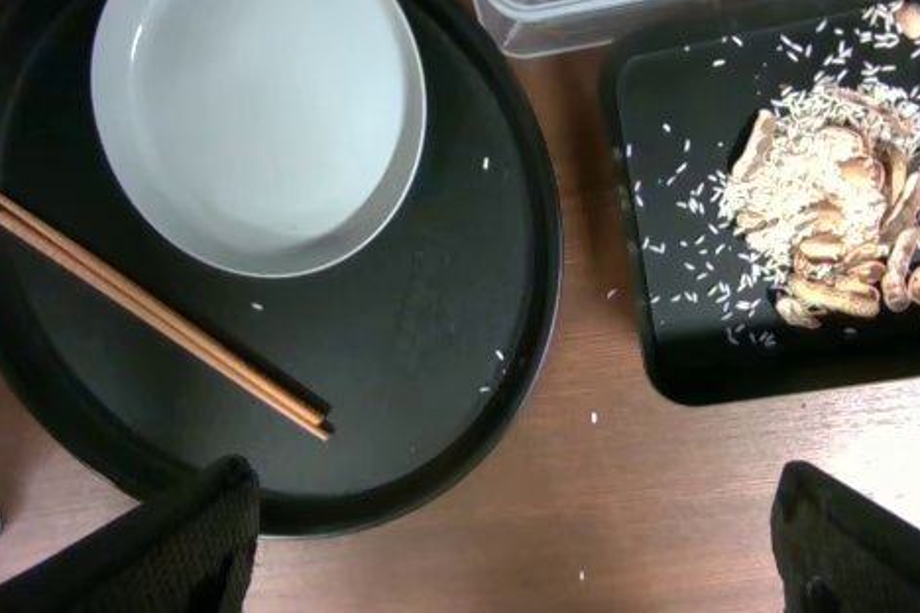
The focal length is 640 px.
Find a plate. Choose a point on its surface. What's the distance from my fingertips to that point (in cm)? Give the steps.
Where the fingertips would meet: at (510, 492), depth ≈ 9.5 cm
Plate: at (256, 79), depth ≈ 35.4 cm
Ahead = object depth - fingertip depth = 35.4 - 9.5 = 25.9 cm
Right of the fingertips ≈ -14.2 cm
Down from the fingertips ≈ -13.4 cm
Total distance = √(ahead² + right² + down²) = √(25.9² + (-14.2)² + (-13.4)²) = 32.4 cm
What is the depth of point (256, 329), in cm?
38.5
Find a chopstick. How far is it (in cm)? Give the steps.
Position in the image: (48, 240)
Edge pixels: (2, 210), (319, 423)
Apparent size = √((319 - 2)² + (423 - 210)²) = 382 px
Real size ≈ 23.4 cm
Distance = focal length × real size / apparent size = 640 × 23.4 / 382 = 39.2 cm
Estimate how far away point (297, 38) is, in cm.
34.6
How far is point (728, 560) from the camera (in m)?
0.38
